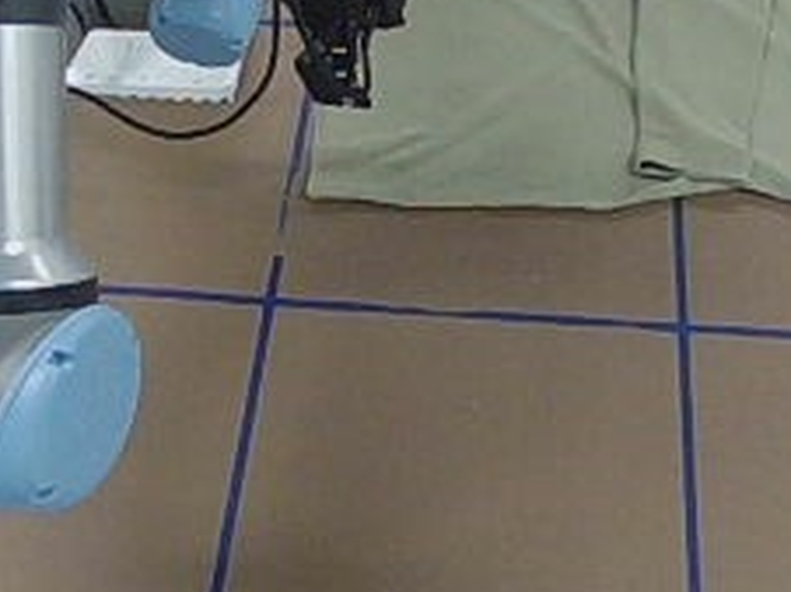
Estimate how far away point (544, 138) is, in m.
1.376
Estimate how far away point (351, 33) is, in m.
1.142
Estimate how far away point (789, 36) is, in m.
1.465
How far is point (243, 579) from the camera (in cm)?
108.6
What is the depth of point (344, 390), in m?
1.192
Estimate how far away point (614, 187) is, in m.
1.338
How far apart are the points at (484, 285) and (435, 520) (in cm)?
26.1
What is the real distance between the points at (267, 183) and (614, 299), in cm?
37.8
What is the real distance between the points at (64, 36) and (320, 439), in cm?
54.2
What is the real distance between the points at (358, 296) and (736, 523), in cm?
41.6
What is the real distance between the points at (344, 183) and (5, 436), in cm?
70.5
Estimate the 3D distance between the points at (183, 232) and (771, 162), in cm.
60.5
